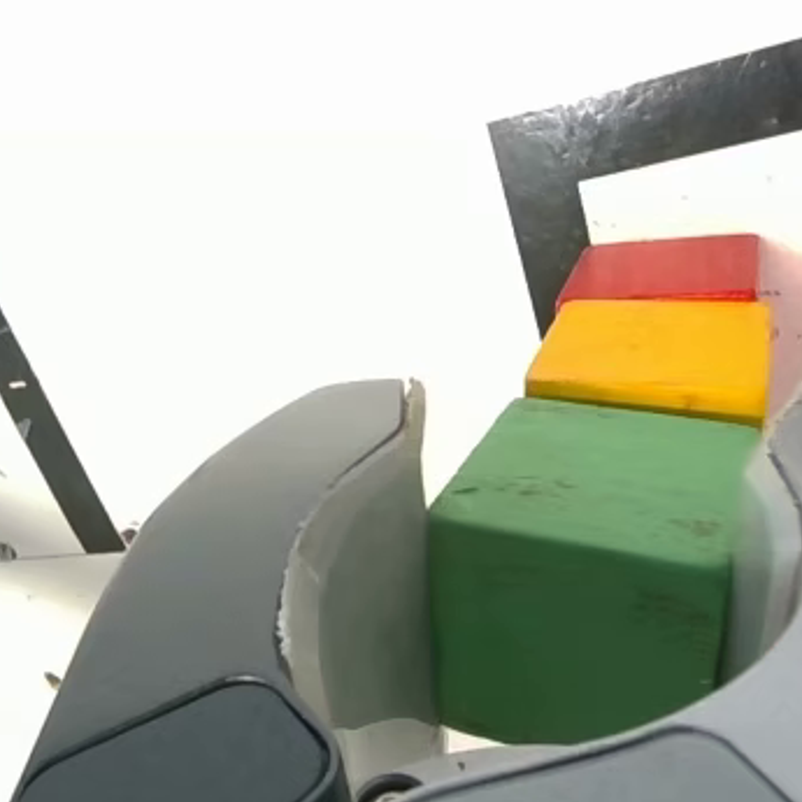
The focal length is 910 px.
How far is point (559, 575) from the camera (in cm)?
11.2
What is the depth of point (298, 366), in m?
0.265
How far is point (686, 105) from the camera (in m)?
0.198
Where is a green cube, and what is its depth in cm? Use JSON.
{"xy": [582, 570], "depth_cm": 11.0}
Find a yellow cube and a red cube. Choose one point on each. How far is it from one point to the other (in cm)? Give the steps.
Yellow cube: pixel (652, 361), depth ≈ 15.6 cm
Red cube: pixel (663, 270), depth ≈ 19.6 cm
Offset across the image ≈ 2.8 cm
Depth offset = 19.6 - 15.6 = 4.0 cm
Distance = sqrt(offset across the image^2 + depth offset^2) = sqrt(2.8^2 + 4.0^2) = 4.9 cm
